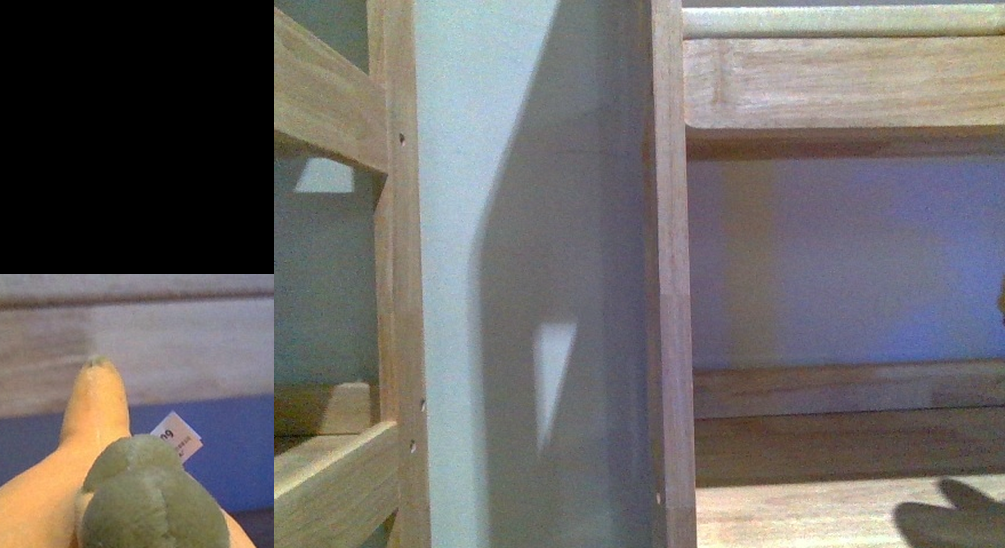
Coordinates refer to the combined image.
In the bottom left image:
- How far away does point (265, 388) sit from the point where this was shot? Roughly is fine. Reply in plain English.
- Close to 12 inches.
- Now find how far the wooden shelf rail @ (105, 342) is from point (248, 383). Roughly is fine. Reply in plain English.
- It comes to 3 inches.
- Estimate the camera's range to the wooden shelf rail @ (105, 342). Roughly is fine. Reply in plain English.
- It's 11 inches away.
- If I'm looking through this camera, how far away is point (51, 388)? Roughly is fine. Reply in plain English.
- I'd say 10 inches.
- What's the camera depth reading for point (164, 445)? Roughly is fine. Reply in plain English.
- 4 inches.
